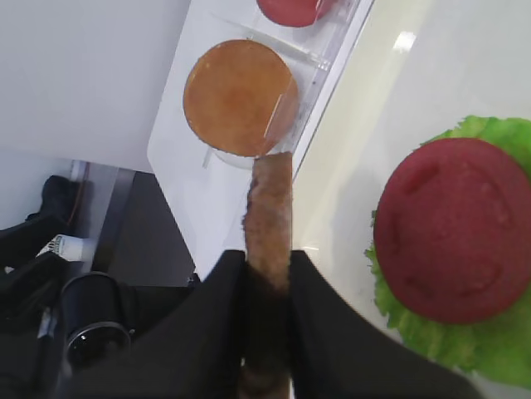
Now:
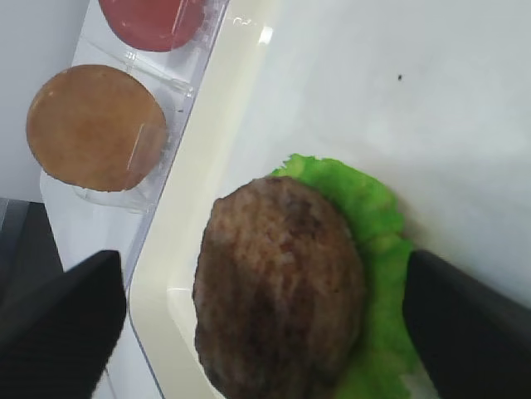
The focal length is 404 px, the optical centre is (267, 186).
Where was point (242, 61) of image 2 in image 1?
[393, 31]
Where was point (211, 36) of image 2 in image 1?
[349, 10]
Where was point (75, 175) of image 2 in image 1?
[220, 141]
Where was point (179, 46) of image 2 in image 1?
[317, 19]
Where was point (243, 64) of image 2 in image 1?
[394, 33]
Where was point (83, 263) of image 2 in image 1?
on the gripper
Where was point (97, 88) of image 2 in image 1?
[244, 60]
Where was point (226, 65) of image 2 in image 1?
[376, 35]
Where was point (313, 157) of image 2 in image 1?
[494, 117]
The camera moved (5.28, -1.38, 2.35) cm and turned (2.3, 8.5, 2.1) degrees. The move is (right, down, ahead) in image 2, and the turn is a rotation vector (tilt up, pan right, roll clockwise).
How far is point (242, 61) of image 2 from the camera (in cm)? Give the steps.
In image 1: (393, 31)
Lens distortion: small
Without the rotation = (393, 31) rotated by (-2.3, -8.5, -2.1) degrees = (323, 51)
Shift in x = 323 - 242 = 81 px
Pixels from centre = 323 - 267 = 56 px
Depth = (focal length * move right - pixels from centre * move ahead) / shift = (404 * 5.28 - 56 * 2.35) / 81 = (2133.12 - 131.6) / 81 = 2001.52 / 81 = 24.7 cm
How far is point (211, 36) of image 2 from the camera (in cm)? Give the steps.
In image 1: (349, 10)
Lens distortion: small
Without the rotation = (349, 10) rotated by (-2.3, -8.5, -2.1) degrees = (281, 30)
Shift in x = 281 - 211 = 70 px
Pixels from centre = 281 - 267 = 14 px
Depth = (focal length * move right - pixels from centre * move ahead) / shift = (404 * 5.28 - 14 * 2.35) / 70 = (2133.12 - 32.9) / 70 = 2100.22 / 70 = 30.0 cm
